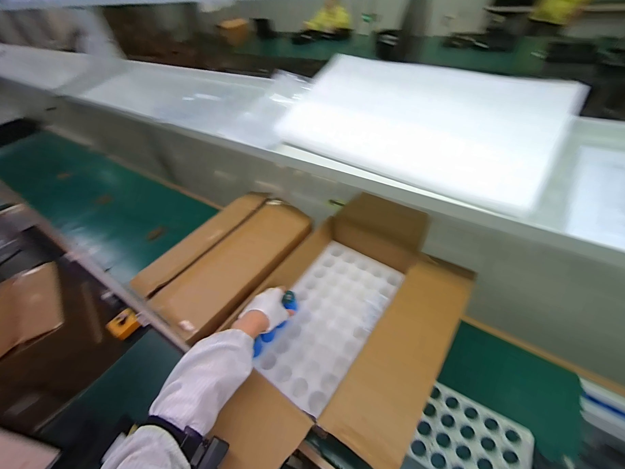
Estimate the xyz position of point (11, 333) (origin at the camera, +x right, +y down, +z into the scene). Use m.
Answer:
(-1.305, 0.429, 1.164)

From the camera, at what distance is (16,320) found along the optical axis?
122.1 centimetres

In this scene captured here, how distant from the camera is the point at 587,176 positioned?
38.6 centimetres

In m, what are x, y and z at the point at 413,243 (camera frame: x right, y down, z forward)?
(0.304, 0.028, 0.810)

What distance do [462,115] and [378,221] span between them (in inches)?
15.01

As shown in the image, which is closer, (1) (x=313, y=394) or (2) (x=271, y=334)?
(1) (x=313, y=394)

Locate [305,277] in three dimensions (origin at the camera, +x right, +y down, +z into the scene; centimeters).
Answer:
(-2.4, 14.0, 85.5)

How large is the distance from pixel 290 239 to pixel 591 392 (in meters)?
0.91

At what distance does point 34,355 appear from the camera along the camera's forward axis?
3.953 ft

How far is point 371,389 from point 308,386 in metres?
0.19

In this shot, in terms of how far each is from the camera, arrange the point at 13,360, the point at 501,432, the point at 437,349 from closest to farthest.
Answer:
the point at 437,349 → the point at 501,432 → the point at 13,360

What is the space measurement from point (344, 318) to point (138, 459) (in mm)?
511

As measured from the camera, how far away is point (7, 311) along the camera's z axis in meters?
1.26

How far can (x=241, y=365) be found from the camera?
1.559 ft

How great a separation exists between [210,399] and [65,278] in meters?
1.44

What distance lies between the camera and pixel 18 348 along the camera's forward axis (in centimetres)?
116.4

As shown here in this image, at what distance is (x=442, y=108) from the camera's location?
0.52 m

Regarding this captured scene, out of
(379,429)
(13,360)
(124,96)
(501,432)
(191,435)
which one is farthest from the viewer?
(13,360)

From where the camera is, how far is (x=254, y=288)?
709 mm

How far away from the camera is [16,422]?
1263mm

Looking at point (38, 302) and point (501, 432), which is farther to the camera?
point (38, 302)

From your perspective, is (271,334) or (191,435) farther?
(271,334)

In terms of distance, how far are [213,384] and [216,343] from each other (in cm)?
7.2
